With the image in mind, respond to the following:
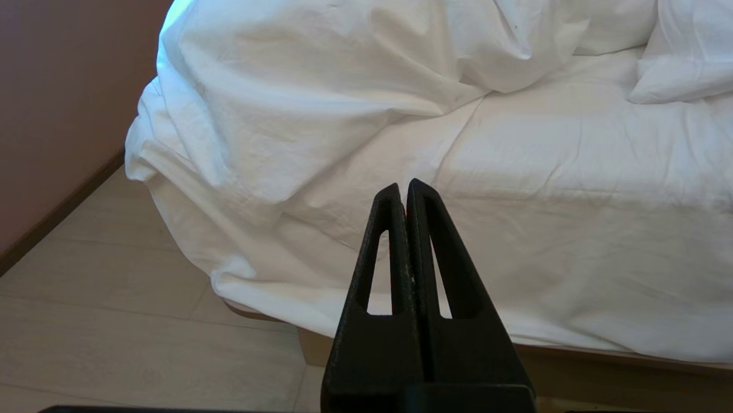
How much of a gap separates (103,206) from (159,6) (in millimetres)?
833

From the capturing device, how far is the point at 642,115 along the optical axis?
40.7 cm

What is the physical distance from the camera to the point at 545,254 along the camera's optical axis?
1.427ft

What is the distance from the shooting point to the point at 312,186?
0.417m

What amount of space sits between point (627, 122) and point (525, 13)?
153 millimetres

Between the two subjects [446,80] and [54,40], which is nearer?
[446,80]

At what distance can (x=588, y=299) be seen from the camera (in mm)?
453

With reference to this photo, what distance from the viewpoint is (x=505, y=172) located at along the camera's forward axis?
1.297ft

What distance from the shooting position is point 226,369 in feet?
2.670

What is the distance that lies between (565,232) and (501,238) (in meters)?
0.065

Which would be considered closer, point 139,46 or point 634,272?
point 634,272

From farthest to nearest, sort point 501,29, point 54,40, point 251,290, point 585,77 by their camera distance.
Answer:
point 54,40
point 251,290
point 585,77
point 501,29

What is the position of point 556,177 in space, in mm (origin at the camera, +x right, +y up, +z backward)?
(188, 29, -389)

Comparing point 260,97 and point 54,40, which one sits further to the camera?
point 54,40

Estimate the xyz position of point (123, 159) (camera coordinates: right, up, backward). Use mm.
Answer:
(-867, 167, -1413)

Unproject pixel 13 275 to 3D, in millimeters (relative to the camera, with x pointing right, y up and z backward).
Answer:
(-931, -182, -1040)

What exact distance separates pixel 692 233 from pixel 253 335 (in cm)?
79.0

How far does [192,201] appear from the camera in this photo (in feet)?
1.659

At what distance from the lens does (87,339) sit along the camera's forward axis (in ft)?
2.900

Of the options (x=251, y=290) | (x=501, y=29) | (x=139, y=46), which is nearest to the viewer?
(x=501, y=29)

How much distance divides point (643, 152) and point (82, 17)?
1510mm

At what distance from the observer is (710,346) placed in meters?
0.438

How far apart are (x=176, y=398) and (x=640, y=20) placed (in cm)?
98.0
